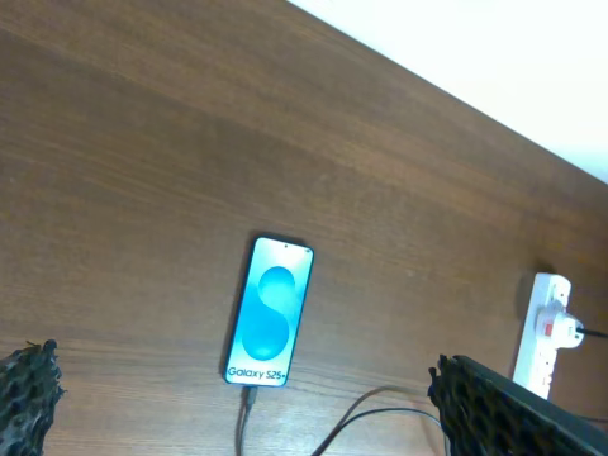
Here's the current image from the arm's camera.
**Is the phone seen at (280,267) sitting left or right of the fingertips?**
Right.

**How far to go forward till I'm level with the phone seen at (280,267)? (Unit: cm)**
31.1 cm.

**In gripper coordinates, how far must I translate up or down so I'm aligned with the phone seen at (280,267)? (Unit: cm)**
16.2 cm down.

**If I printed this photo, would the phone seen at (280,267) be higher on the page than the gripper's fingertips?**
Yes.

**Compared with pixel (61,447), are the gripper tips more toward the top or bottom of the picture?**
Top.

